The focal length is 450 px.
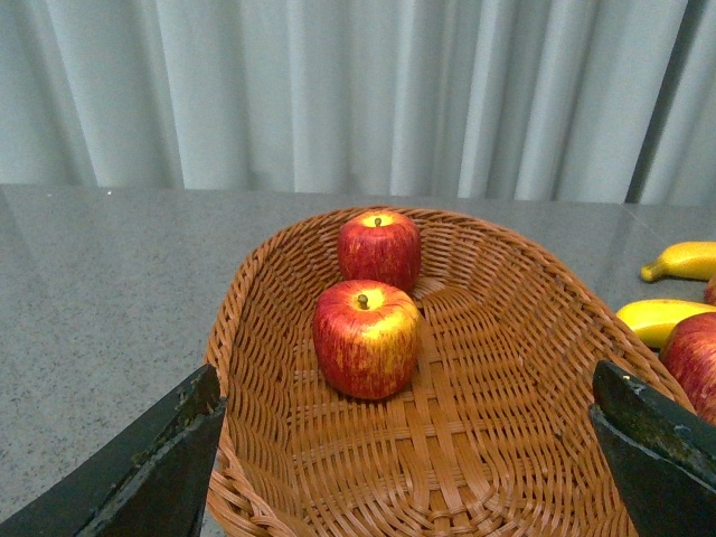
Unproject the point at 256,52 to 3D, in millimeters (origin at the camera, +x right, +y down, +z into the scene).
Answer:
(-138, -304, 605)

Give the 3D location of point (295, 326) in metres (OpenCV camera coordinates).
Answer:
(-0.047, 0.039, 0.344)

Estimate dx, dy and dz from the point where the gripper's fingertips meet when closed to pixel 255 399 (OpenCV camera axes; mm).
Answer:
(-66, 48, 146)

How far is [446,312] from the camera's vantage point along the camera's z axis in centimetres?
36.7

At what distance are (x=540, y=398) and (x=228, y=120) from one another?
54.1 cm

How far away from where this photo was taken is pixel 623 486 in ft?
0.292

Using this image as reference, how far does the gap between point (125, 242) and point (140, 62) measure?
0.288 meters

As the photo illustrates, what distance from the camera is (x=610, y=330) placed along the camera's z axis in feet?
0.847

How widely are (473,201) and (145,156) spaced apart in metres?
0.494

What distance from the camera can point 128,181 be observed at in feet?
2.206

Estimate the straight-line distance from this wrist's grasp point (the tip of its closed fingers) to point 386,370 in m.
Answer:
0.163

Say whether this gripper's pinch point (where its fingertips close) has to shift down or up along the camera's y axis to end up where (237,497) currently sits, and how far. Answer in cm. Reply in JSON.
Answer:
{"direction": "down", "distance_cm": 6.1}

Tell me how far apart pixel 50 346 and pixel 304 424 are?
0.732ft

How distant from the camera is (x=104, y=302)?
396 millimetres

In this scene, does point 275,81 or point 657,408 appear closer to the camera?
point 657,408

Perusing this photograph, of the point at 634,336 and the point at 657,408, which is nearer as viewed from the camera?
the point at 657,408

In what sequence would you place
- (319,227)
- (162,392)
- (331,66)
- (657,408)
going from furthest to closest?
(331,66) > (319,227) > (162,392) > (657,408)

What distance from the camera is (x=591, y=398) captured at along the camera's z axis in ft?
0.833

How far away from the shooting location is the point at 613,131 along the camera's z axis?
1.979ft

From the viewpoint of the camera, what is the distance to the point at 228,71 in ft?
1.967

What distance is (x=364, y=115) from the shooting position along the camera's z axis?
24.95 inches

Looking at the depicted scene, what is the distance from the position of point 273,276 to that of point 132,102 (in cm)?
46.0

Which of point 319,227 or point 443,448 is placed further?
point 319,227

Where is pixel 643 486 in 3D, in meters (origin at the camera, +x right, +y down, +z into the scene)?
(0.054, 0.040, 0.084)

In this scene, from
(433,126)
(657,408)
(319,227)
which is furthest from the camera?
(433,126)

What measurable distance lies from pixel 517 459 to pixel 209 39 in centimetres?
58.8

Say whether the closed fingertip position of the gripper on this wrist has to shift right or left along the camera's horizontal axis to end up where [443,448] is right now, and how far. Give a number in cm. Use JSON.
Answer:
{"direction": "right", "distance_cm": 4.0}
